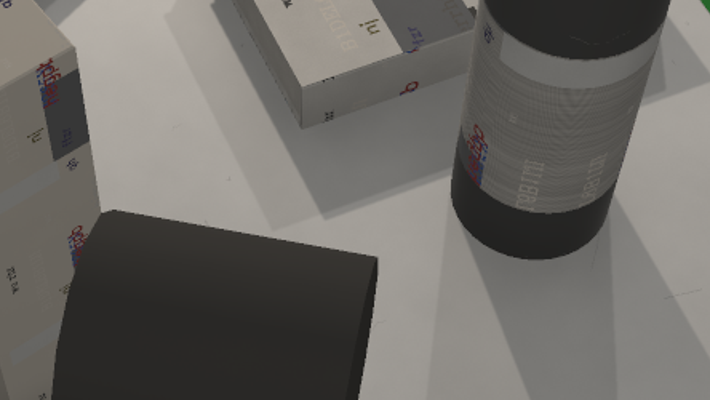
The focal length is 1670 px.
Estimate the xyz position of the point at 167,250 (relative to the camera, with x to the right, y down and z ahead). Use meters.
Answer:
(-0.048, 0.013, 0.424)

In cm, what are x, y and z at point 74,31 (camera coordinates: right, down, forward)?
(-14.6, -8.8, 86.2)

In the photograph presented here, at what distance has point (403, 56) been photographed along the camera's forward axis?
0.820m

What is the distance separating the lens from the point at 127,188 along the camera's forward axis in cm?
80.8

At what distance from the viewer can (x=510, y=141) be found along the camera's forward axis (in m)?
0.726

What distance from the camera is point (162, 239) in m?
0.429

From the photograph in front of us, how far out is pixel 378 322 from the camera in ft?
2.533

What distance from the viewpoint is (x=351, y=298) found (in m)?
0.417

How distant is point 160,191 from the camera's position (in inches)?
31.81

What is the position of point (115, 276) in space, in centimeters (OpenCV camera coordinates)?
(-6.0, 1.9, 41.8)

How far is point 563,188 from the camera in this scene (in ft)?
2.445

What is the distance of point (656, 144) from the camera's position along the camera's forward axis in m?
0.835
